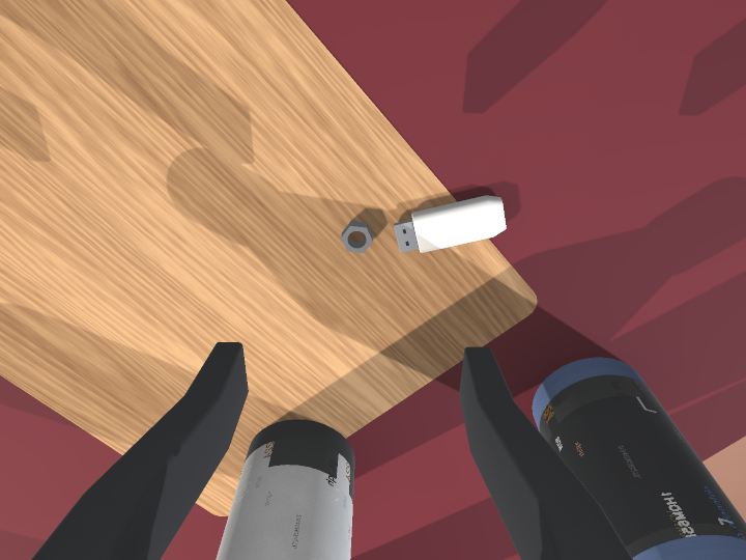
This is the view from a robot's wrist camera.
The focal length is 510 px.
the plug at x=452, y=224 L-R distance from jaws ... Right 0.04 m.
wrist image vertical delta from the gripper's centerline to the plug at x=452, y=224 ... Up 0.02 m.
offset from gripper axis to the bottle at x=636, y=464 ... Right 0.12 m / down 0.06 m.
the spot at x=1, y=102 side-to-side offset from the gripper axis ... Left 0.15 m.
fingertips to the nut at x=354, y=245 ... 0.08 m.
fingers-to-spot at x=1, y=102 vertical offset, gripper frame ... Up 0.07 m.
the plug at x=452, y=224 distance along gripper axis ... 0.08 m.
